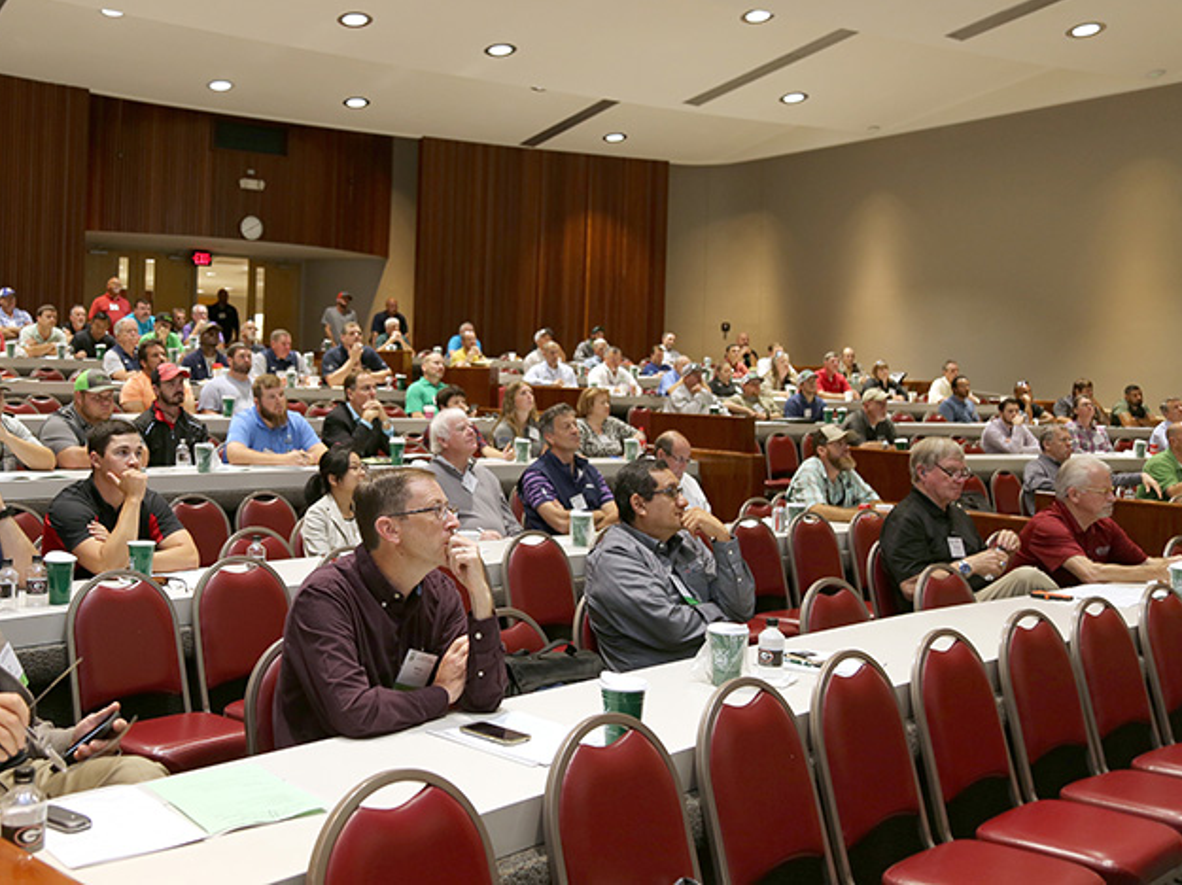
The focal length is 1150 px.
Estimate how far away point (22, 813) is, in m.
1.923
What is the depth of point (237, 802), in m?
2.205
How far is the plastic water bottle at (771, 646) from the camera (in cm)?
326.4
